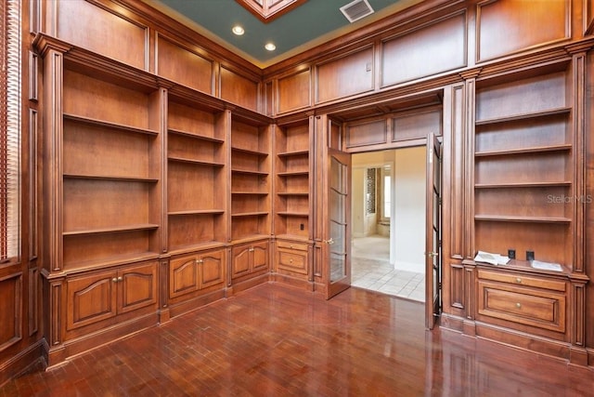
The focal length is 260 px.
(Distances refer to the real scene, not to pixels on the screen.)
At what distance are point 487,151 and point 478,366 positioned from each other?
2230 mm

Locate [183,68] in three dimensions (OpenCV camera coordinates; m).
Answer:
(-1.57, -1.80, 3.60)

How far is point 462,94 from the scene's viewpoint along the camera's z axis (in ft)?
9.81

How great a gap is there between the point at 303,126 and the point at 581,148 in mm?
3500

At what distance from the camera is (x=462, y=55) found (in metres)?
3.00

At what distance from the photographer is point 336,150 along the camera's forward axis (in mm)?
4043

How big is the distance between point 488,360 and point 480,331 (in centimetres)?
44

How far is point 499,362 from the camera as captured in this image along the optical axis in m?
2.47

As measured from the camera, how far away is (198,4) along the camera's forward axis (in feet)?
10.3

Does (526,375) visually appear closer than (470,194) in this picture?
Yes

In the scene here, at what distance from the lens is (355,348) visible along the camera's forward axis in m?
2.69

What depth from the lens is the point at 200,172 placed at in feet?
13.1

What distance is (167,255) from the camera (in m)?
3.29

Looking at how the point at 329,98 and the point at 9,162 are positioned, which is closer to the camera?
the point at 9,162

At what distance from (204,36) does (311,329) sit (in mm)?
4178

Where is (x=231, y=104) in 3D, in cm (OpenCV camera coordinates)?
(-100, -143, 397)

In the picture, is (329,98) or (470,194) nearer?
(470,194)

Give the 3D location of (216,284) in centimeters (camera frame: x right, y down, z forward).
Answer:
(-120, 129, 389)

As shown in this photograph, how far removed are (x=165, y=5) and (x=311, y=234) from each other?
3633 millimetres

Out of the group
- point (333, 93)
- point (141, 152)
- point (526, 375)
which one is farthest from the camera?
point (333, 93)

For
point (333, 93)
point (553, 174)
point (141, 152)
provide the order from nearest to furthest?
point (553, 174) < point (141, 152) < point (333, 93)

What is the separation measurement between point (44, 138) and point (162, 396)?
8.49 feet

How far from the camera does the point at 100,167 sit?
2.96 metres
